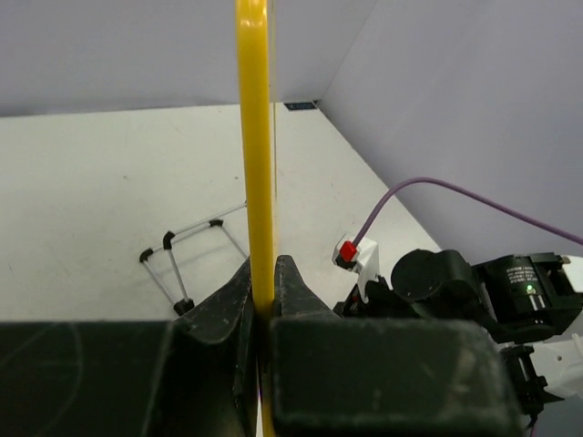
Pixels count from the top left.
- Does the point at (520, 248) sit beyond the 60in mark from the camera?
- No.
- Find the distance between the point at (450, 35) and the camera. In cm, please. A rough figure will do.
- The point at (450, 35) lies at roughly 77cm from the camera.
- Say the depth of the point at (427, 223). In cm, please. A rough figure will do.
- From the viewpoint of this photo, the point at (427, 223) is 91cm away.
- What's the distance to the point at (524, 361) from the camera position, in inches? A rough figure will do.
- In this image, the depth of the point at (524, 361) is roughly 21in.
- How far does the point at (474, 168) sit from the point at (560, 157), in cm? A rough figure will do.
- The distance of the point at (560, 157) from the point at (474, 168) is about 16cm.
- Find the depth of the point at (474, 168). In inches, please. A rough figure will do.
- Looking through the camera, the point at (474, 168) is about 31in away.
